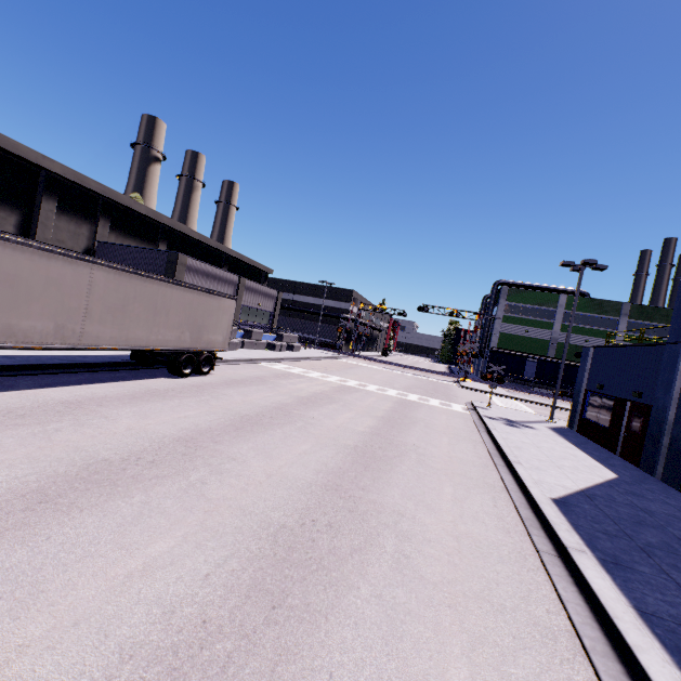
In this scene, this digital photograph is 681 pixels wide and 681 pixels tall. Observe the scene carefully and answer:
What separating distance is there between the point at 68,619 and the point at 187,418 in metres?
6.79

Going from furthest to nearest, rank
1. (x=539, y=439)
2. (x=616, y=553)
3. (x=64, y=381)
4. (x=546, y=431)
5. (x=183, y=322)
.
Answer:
(x=546, y=431), (x=539, y=439), (x=183, y=322), (x=64, y=381), (x=616, y=553)

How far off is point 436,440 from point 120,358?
13.8 meters

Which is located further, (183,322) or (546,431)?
(546,431)

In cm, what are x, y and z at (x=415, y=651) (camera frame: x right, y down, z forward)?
(80, 332, 367)

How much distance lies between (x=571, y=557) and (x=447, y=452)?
5757 mm

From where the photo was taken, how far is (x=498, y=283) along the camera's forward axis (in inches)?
2147

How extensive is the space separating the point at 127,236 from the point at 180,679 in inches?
1332

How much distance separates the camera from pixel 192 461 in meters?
7.16

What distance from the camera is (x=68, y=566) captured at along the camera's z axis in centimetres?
391

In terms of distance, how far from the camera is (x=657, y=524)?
789 centimetres

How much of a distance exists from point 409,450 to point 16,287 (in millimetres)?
11518

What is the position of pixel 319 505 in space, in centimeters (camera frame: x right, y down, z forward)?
(-38, 305, 638)

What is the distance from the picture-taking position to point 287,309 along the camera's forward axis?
204 feet

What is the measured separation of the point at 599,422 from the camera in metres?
17.7

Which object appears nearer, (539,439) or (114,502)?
(114,502)

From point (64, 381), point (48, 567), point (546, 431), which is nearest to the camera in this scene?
point (48, 567)

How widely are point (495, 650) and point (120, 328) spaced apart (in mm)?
12627

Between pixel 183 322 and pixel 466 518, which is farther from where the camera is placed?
pixel 183 322

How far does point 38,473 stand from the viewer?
5656 mm

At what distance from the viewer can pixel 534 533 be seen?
6731mm

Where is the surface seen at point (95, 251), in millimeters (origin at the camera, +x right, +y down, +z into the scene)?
(-19194, -6935, 27261)

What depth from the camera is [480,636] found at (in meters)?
4.04
